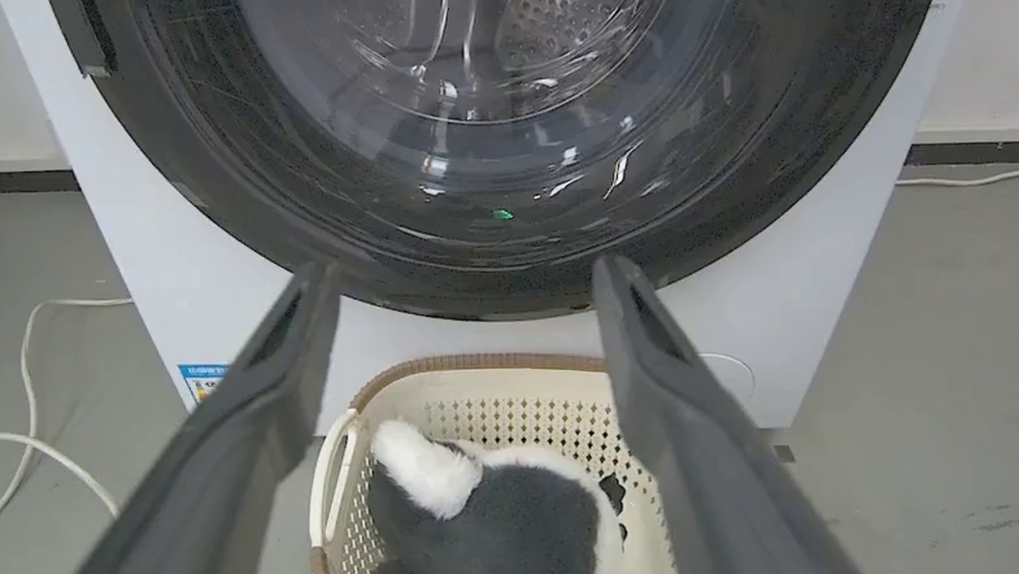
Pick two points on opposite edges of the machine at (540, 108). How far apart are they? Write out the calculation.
Real span ≈ 59.3 cm
Edges: (47, 108), (922, 108)
Span in the image = 922 − 47 = 875 px
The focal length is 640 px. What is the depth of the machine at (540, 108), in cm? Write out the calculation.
Distance = focal length × real span ÷ span in the image = 640 × 59.3 ÷ 875 = 43.4 cm
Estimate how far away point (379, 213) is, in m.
0.444
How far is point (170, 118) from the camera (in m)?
0.402
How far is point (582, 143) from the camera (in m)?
0.462
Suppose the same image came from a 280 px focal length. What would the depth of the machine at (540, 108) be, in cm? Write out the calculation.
Distance = focal length × real span ÷ span in the image = 280 × 59.3 ÷ 875 = 19.0 cm
